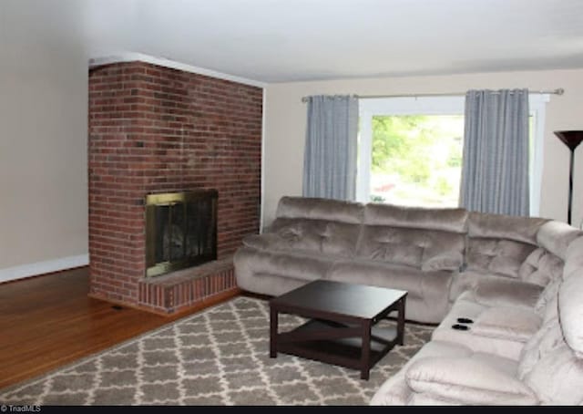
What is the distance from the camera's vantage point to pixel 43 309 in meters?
4.36

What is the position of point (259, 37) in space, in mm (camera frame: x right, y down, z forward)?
(-232, -1212, 3779)

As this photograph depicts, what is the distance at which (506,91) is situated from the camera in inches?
190

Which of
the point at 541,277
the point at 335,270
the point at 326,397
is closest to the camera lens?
the point at 326,397

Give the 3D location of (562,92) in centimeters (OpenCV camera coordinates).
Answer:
(243, -102, 472)

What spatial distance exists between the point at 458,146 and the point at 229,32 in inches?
107

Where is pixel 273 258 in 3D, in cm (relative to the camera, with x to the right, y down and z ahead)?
(-16, 47, 480)

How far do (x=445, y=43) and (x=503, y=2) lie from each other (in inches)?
39.6

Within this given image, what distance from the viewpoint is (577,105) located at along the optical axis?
15.4 feet

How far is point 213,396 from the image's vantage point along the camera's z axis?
9.55 ft

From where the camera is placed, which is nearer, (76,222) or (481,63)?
(481,63)

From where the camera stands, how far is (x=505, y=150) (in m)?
4.86

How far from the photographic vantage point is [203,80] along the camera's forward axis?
5.10m

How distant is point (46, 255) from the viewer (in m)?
5.61

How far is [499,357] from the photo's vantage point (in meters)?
2.67

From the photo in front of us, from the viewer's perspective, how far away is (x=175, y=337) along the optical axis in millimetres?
3793

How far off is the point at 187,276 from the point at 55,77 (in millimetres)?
2608

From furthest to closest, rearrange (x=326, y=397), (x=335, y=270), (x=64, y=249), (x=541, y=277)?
1. (x=64, y=249)
2. (x=335, y=270)
3. (x=541, y=277)
4. (x=326, y=397)

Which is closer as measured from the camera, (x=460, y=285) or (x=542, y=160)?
(x=460, y=285)

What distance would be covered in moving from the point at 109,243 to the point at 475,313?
309 cm

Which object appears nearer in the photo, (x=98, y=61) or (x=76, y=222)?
(x=98, y=61)

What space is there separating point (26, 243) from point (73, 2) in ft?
10.3

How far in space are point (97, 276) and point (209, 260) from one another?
3.56 feet
